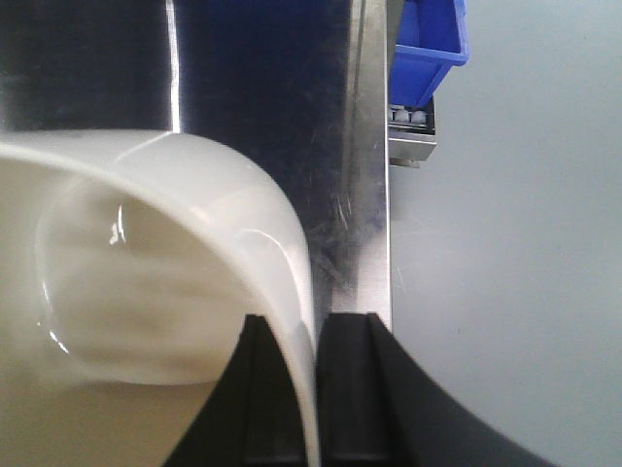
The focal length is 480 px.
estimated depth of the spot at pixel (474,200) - 118.8cm
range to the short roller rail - 103.6cm
